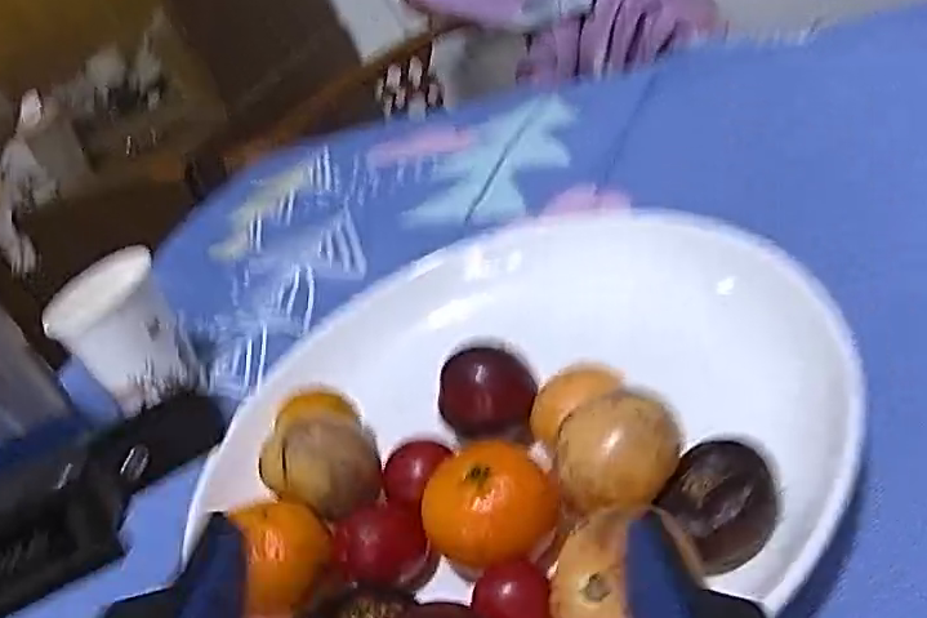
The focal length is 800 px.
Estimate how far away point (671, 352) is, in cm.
31.2
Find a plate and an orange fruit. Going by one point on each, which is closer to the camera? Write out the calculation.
Plate: at (703, 311), depth ≈ 31.3 cm
Orange fruit: at (487, 503), depth ≈ 24.9 cm
Depths: 24.9 < 31.3
Closer to the camera: orange fruit
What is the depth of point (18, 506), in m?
0.14
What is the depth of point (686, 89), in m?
0.50
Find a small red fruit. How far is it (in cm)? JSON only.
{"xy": [509, 596], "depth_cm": 22.8}
